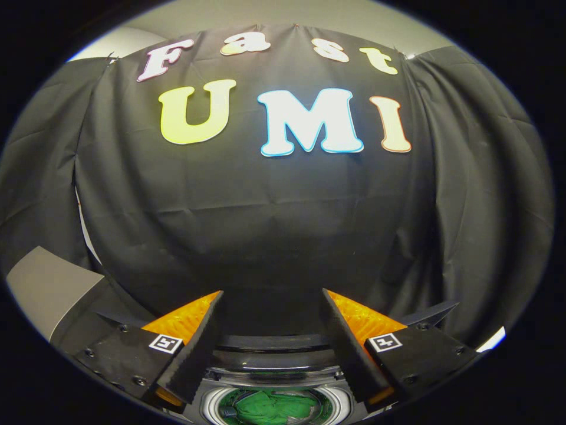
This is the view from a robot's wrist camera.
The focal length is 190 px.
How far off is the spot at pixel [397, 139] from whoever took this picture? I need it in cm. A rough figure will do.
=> From where the picture was taken, the spot at pixel [397, 139] is about 64 cm away.
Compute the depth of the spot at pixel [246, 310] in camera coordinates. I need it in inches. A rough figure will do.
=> From the viewpoint of this photo, the spot at pixel [246, 310] is 29 in away.
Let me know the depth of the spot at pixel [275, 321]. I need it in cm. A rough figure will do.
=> In camera coordinates, the spot at pixel [275, 321] has a depth of 78 cm.
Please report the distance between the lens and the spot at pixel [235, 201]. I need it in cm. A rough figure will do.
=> The spot at pixel [235, 201] appears at a camera distance of 66 cm.
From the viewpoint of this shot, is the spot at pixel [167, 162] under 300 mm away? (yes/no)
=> no
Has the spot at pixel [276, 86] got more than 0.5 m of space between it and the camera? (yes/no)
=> yes
